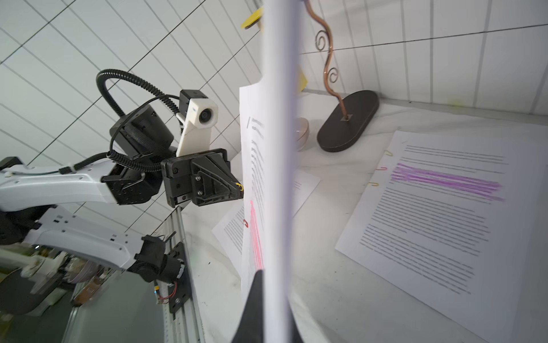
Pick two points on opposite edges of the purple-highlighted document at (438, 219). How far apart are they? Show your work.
Actual span ≈ 30.3 cm
Endpoints: (421, 301), (456, 135)
Span in pixels = √((456 - 421)² + (301 - 135)²) = 170 px
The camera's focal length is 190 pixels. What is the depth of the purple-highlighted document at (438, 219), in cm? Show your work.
Distance = focal length × actual span / span in pixels = 190 × 30.3 / 170 = 33.9 cm
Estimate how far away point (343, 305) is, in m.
0.321
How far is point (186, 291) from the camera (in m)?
0.510
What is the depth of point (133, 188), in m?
0.330
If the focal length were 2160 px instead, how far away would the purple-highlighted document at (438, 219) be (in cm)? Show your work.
Distance = focal length × actual span / span in pixels = 2160 × 30.3 / 170 = 385.0 cm
